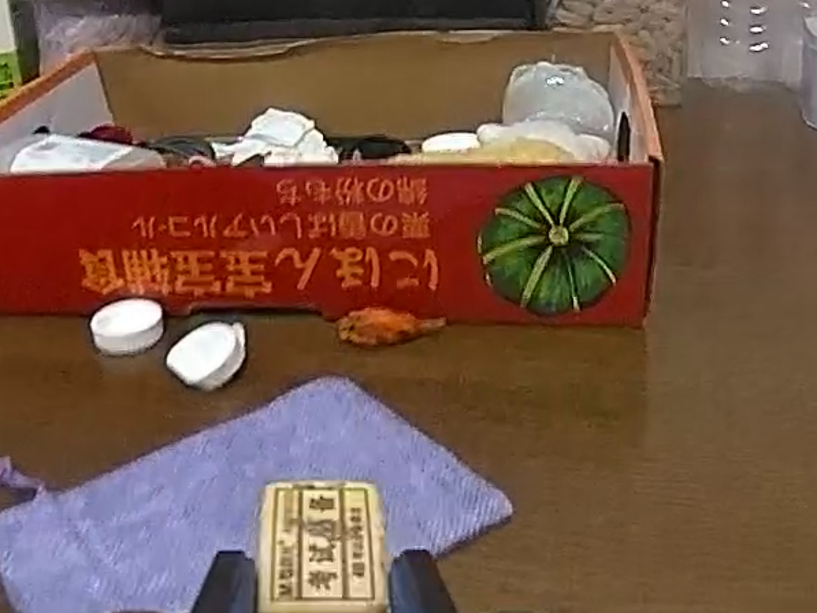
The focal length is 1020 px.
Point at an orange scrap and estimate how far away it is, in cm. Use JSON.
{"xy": [386, 323], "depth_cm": 39.7}
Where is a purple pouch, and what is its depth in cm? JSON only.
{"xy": [185, 526], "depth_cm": 30.5}
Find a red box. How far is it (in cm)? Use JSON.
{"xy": [294, 252], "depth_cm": 40.7}
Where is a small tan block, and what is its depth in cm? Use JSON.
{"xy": [322, 567], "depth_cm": 14.0}
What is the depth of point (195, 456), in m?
0.337
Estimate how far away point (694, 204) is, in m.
0.503
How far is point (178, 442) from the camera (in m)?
0.345
